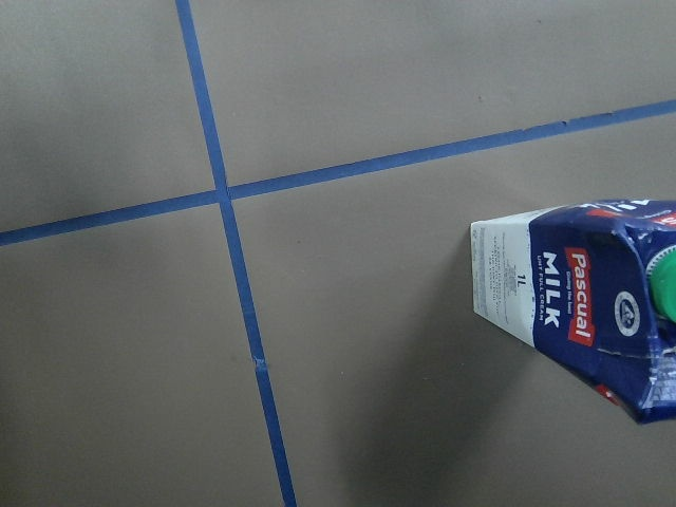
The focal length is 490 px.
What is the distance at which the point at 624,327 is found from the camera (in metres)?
0.199

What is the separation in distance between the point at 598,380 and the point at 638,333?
37 mm

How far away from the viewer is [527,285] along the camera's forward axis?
277mm

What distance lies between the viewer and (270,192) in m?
0.374

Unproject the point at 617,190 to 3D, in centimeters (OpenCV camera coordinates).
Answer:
(21.4, -5.0, 37.6)

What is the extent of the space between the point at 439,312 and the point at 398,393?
0.236ft

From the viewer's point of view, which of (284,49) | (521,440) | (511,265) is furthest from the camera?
(521,440)

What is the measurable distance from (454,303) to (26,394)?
1.122ft

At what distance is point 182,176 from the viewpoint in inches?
14.66

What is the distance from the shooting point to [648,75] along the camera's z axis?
36.9 cm

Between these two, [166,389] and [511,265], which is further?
[166,389]

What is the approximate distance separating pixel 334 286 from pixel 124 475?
225 millimetres

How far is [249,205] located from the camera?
37.4cm

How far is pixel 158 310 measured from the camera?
0.380 m

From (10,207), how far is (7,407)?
0.514 feet

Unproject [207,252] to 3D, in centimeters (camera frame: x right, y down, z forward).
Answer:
(-10.0, -0.3, 37.7)

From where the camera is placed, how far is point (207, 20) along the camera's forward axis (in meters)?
0.364

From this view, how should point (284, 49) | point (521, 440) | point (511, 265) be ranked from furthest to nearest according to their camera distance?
point (521, 440), point (284, 49), point (511, 265)

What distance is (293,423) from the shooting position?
1.271ft

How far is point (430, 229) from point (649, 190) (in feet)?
0.559

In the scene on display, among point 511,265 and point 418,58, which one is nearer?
point 511,265

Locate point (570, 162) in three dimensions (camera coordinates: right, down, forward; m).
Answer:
(0.177, -0.072, 0.374)
